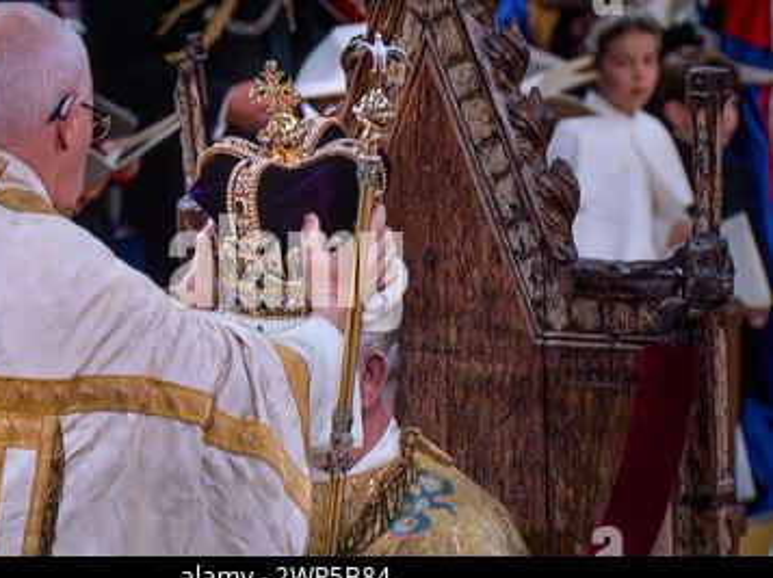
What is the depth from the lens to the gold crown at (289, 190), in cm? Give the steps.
Opposite edges: (272, 60), (272, 317)
Real size across the view ≈ 34.6 cm
Size in pixels = 317 − 60 = 257 px
Focal length ≈ 4180 px
Depth = focal length × real size ÷ size in pixels = 4180 × 34.6 ÷ 257 = 562.8 cm
